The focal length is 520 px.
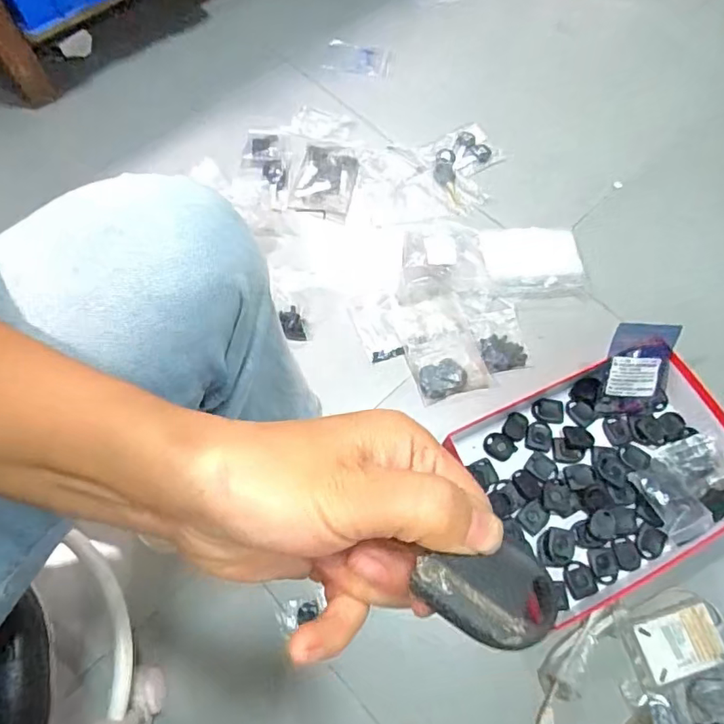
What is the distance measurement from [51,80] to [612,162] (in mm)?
924

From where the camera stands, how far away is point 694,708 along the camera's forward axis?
549mm

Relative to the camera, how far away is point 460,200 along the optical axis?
83.0 centimetres

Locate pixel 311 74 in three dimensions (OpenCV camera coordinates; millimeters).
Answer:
(-91, -521, 949)

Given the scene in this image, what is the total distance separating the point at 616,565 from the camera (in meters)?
0.605

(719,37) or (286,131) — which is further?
(719,37)

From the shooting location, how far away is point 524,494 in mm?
635

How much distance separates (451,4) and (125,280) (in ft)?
3.431

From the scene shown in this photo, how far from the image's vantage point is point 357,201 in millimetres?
817

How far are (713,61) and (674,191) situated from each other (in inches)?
11.28

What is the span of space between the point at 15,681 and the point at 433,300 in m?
0.591

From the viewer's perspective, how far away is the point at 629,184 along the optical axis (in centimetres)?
85.4

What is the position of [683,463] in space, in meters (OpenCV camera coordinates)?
(0.392, 0.124, 0.639)

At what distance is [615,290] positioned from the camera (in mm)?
781

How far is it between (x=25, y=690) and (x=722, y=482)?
0.728 metres

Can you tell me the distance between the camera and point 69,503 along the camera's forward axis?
0.183 meters

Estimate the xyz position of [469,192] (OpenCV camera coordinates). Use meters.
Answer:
(0.171, -0.269, 0.832)

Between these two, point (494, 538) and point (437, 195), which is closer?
point (494, 538)

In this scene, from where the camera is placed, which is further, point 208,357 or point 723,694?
point 723,694

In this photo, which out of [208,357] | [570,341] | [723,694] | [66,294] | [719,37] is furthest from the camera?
[719,37]

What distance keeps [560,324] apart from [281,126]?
548 mm

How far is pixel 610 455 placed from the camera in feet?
2.133

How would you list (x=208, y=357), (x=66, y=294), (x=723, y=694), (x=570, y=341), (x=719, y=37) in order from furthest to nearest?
(x=719, y=37) > (x=570, y=341) > (x=723, y=694) > (x=208, y=357) > (x=66, y=294)
